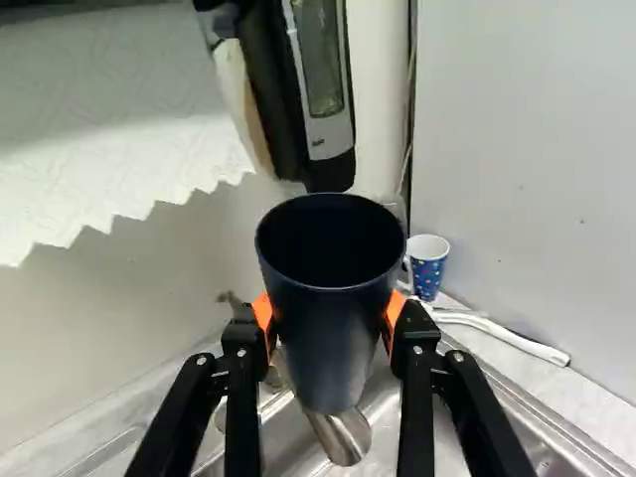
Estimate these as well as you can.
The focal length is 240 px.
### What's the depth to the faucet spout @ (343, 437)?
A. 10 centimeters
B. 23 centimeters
B

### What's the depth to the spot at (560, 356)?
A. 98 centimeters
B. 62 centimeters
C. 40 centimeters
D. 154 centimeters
C

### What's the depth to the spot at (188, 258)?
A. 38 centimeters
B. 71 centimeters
A

